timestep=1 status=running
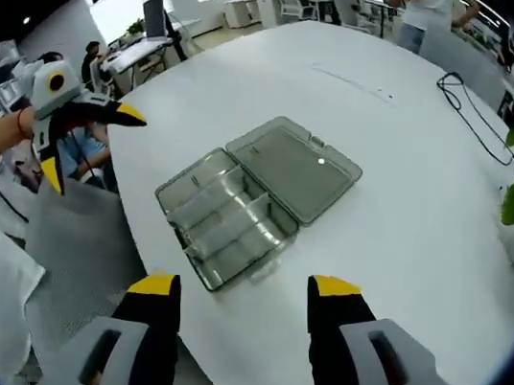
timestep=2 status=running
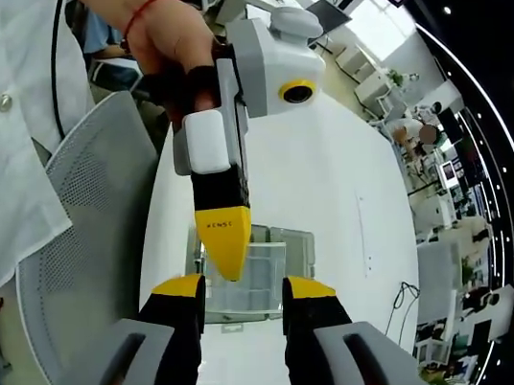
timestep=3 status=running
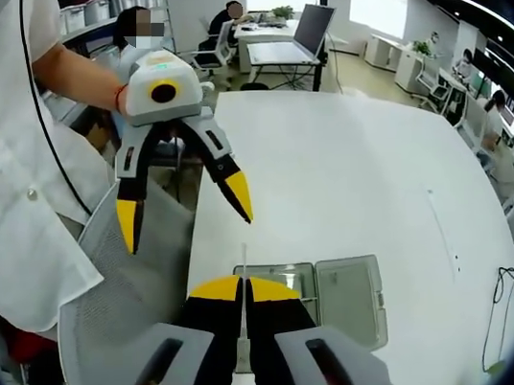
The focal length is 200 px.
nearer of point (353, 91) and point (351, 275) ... Point (351, 275)
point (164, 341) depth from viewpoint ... 0.047 metres
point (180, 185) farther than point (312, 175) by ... 0.838 metres
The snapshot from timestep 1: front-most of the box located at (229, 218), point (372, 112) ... The box located at (229, 218)
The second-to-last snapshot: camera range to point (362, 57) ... 3.257 metres
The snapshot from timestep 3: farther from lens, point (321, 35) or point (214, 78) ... Point (214, 78)
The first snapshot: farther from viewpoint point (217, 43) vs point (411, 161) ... Point (217, 43)
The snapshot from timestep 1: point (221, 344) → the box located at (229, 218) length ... 0.151 metres
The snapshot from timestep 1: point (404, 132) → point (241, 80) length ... 0.409 metres
